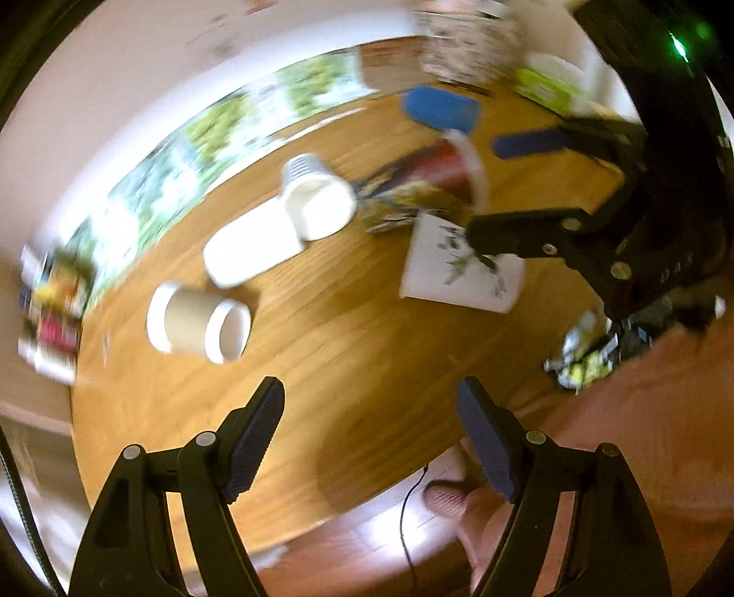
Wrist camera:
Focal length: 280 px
Which of point x=487, y=402 and point x=162, y=220 is the camera farther from?
(A) point x=487, y=402 (B) point x=162, y=220
(B) point x=162, y=220
How far away from the viewer does point x=369, y=385 sit?
(A) 219mm (B) 465mm
(A) 219mm
Point x=193, y=218 closer than 800mm to the lens?
(A) Yes (B) No
(A) Yes
